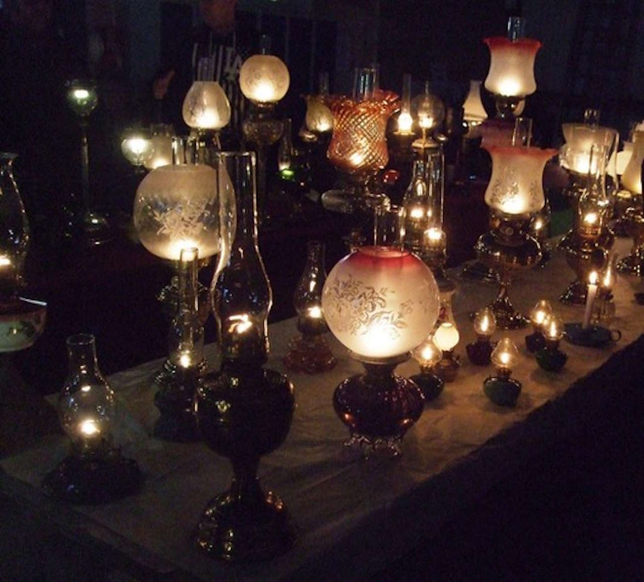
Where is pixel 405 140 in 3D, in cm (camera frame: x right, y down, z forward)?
(33, -60, 316)

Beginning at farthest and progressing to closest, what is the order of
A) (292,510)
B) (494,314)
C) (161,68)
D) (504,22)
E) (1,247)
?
1. (504,22)
2. (161,68)
3. (494,314)
4. (1,247)
5. (292,510)

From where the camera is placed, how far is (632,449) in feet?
7.82

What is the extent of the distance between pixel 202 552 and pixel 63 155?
207cm

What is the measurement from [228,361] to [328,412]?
42 centimetres

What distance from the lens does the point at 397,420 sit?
1.29 metres

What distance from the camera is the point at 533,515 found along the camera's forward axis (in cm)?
187

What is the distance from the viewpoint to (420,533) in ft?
4.06

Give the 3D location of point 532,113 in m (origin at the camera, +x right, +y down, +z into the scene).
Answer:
(1.20, -1.01, 4.51)

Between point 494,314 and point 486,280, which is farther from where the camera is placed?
point 486,280

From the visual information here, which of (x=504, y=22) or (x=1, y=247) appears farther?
(x=504, y=22)

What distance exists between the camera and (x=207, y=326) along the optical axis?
8.32 feet

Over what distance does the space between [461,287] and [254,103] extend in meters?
0.93

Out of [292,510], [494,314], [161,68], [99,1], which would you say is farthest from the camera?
[99,1]

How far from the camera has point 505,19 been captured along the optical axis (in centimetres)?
714

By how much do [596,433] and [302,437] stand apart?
4.03ft

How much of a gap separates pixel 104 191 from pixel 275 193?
0.83 metres

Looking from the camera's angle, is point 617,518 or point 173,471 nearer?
point 173,471

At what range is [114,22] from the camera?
4.76m

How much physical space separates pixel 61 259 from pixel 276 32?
403 centimetres

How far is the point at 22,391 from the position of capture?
1.32m

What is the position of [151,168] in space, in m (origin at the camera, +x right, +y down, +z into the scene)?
(-0.51, -0.36, 2.35)

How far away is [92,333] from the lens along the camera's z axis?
218 cm
